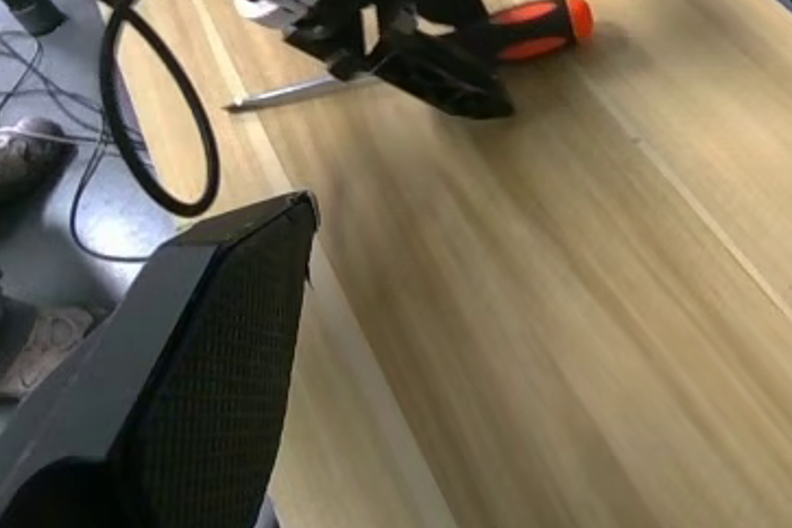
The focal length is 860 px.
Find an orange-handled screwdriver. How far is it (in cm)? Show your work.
Position in the image: (531, 31)
Endpoints: (467, 50), (590, 11)
Size in pixels = √((590 − 467)² + (50 − 11)²) = 129 px
Physical size ≈ 6.0 cm
Distance = focal length × physical size / size in pixels = 860 × 6.0 / 129 = 40.0 cm
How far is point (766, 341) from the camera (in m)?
0.305
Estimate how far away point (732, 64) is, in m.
0.382
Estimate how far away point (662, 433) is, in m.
0.293
